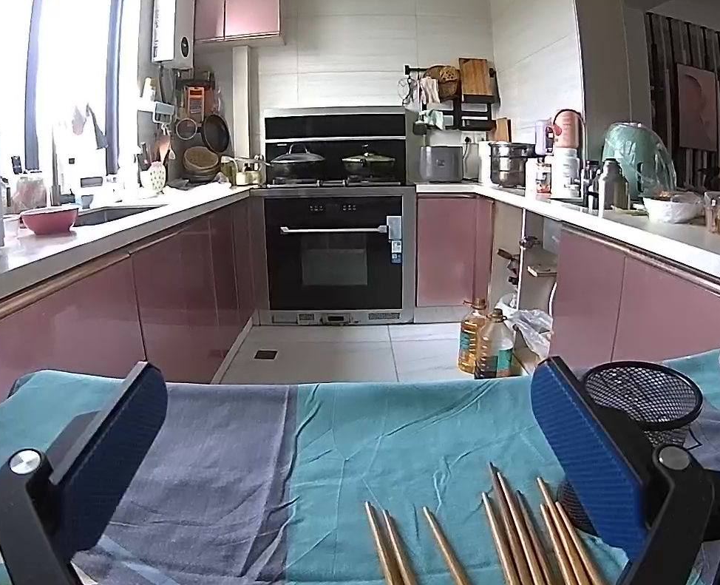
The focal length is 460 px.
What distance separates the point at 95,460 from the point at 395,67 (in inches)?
114.58

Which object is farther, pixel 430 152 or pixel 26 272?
pixel 430 152

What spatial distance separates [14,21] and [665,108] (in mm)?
3952

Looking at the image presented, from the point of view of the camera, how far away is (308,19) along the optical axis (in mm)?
2501

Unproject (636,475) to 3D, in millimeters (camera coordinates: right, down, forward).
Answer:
(50, 35, 67)

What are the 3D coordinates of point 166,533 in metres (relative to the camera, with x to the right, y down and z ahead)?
(-0.120, 0.158, 0.243)

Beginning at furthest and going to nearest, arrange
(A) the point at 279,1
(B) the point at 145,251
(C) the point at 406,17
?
1. (C) the point at 406,17
2. (A) the point at 279,1
3. (B) the point at 145,251

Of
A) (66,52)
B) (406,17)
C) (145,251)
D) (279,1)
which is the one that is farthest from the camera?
(406,17)

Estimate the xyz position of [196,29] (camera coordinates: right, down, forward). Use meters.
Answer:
(-0.986, -1.551, 2.263)

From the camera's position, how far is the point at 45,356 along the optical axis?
0.70 metres

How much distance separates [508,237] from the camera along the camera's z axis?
1.93m

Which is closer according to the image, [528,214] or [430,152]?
[528,214]

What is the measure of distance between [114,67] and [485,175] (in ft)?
6.73

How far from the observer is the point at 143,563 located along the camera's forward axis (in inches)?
8.45

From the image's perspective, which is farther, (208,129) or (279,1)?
(208,129)

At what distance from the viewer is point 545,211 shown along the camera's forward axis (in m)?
1.37

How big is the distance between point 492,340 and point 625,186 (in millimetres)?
797

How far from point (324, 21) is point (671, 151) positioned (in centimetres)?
270.5

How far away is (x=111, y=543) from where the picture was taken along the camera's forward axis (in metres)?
0.22

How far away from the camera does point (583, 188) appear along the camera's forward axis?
1518 mm

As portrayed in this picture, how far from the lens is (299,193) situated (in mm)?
2306

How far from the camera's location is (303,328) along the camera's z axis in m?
2.48

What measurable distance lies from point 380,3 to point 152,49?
1.46 m
